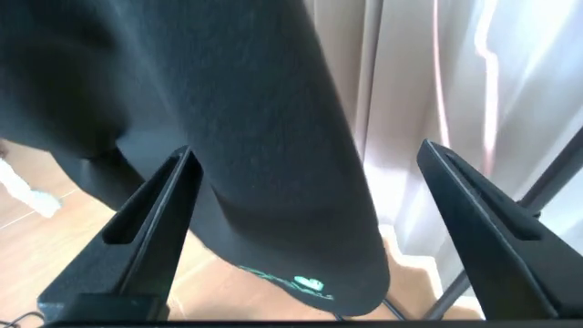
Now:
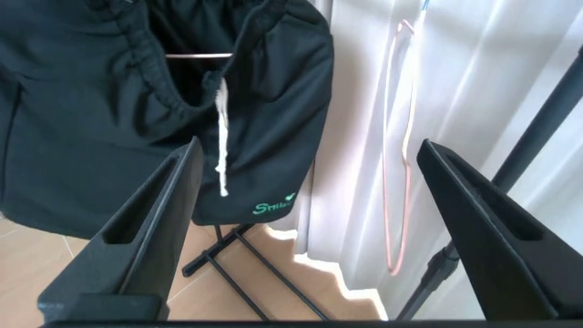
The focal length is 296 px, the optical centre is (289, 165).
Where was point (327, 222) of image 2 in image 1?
[380, 182]
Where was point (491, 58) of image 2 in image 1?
out of view
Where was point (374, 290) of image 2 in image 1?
[430, 257]
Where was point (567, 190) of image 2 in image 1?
out of view
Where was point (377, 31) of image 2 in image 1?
out of view
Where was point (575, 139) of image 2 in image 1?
out of view
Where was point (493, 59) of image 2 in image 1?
out of view
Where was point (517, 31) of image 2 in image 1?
out of view
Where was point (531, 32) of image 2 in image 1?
out of view
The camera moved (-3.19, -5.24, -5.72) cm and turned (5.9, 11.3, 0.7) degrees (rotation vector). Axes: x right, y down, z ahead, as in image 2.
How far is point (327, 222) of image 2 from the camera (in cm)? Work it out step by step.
Same point in image 1: (380, 182)
Lens distortion: small
Corrected for the turn = (380, 182) rotated by (-5.9, -11.3, -0.7) degrees = (320, 211)
Parallax in y = 211 - 222 = -11 px
Pixels from centre = 211 - 165 = 46 px
Depth = (focal length * move down - pixels from centre * move ahead) / parallax = (296 * (-5.24) - 46 * (-5.72)) / (-11) = (-1551.04 - (-263.12)) / (-11) = -1287.92 / (-11) = 117.1 cm
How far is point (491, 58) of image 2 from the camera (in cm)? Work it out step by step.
Same point in image 1: out of view, so can't triangulate
Depth by eye ≈ 51.2 cm
